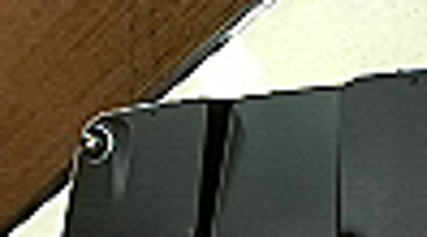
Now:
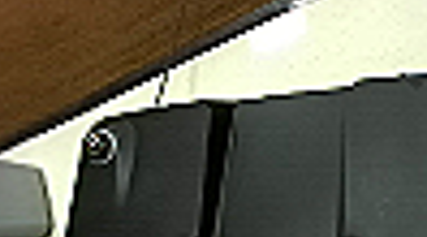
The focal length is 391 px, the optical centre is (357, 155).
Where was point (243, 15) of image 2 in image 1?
[189, 53]
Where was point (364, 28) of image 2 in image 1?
[304, 32]
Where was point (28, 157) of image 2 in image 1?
out of view
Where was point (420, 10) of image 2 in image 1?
[351, 2]
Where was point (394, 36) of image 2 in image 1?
[334, 31]
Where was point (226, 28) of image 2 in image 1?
[176, 70]
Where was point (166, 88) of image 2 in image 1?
hidden
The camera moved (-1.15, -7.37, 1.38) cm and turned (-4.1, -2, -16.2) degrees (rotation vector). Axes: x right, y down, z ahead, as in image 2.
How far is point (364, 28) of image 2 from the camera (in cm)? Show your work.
Same point in image 1: (304, 32)
Lens distortion: small
Corrected for the turn = (304, 32) rotated by (4.1, 2, 16.2) degrees = (358, -7)
Parallax in y = -7 - 28 = -35 px
Pixels from centre = -7 - 155 = -162 px
Depth = (focal length * move down - pixels from centre * move ahead) / parallax = (391 * (-7.37) - (-162) * 1.38) / (-35) = (-2881.67 - (-223.56)) / (-35) = -2658.11 / (-35) = 75.9 cm
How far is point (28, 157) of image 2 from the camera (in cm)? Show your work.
Same point in image 1: out of view, so can't triangulate
Depth ≈ 95.6 cm
